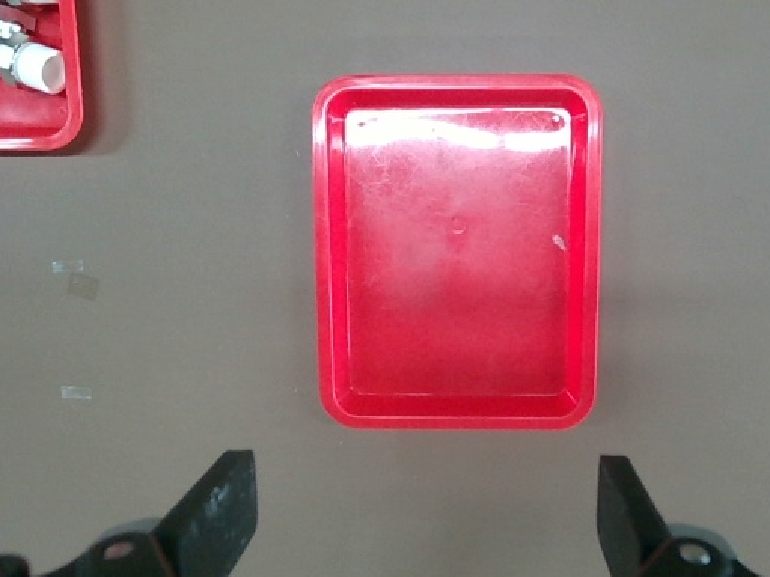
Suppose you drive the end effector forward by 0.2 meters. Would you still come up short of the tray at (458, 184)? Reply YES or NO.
YES.

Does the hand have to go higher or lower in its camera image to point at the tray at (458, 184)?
Up.

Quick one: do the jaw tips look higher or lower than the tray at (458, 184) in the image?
Lower.

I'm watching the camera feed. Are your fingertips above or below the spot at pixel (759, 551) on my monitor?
Above.

